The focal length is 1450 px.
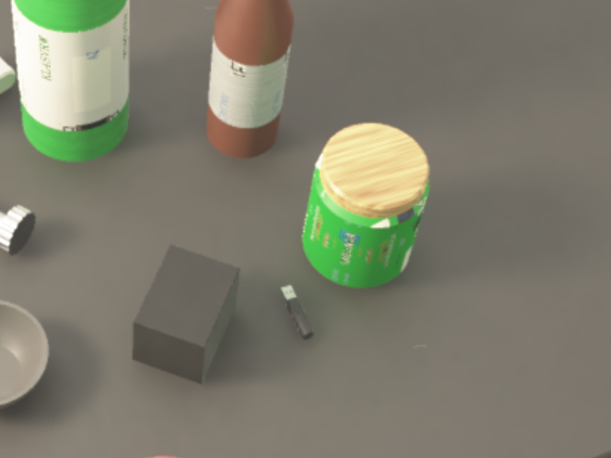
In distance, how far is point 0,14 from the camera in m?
1.261

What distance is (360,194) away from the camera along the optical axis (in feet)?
3.459

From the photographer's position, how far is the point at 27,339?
1.061 m

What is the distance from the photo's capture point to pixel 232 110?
1.151m

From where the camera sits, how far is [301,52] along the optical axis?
1.271 meters

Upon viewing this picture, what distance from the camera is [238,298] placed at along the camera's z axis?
1.120 m

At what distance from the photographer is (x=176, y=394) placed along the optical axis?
1.066 meters

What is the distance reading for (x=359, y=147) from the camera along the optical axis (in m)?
1.078
